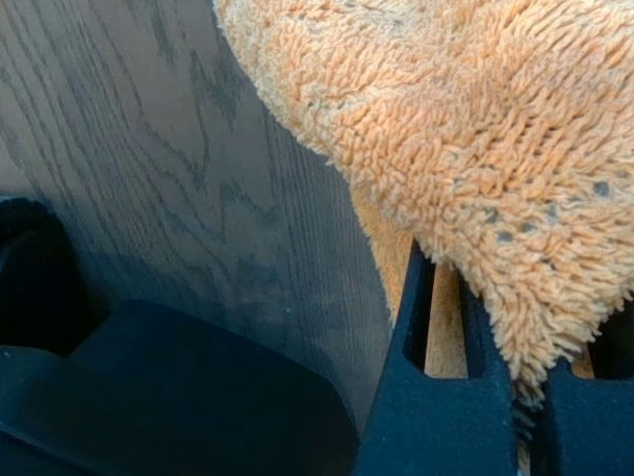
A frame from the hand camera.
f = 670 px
The surface at <145, 328> closer than 100 cm to the lens? -> Yes.
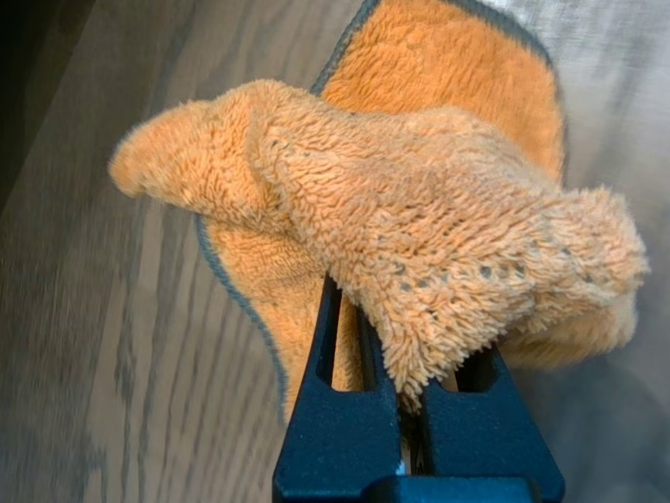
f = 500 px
The surface at <84, 320> closer than 9.1 cm to the lens? -> No.
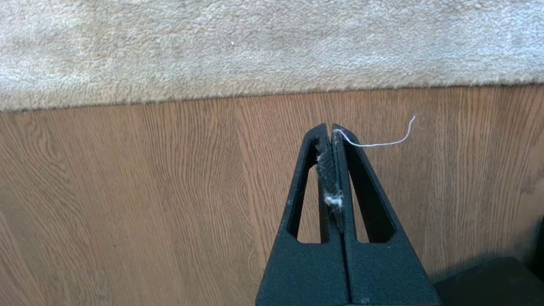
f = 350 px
The surface at <65, 32> closer than 24 cm to the lens? -> No.
